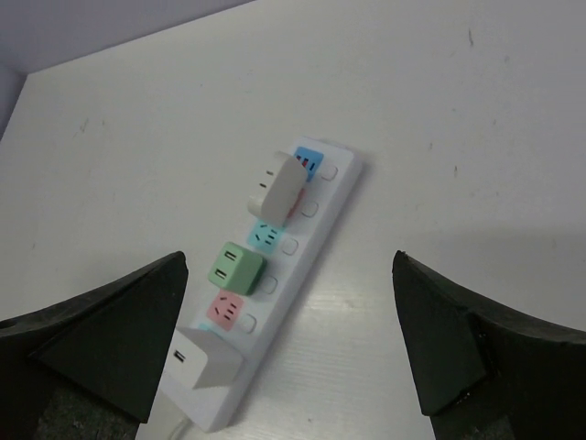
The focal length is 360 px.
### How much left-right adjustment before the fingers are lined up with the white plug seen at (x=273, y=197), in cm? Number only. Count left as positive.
2.1

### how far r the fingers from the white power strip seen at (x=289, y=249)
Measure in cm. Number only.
20.3

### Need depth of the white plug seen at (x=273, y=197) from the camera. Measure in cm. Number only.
32.8

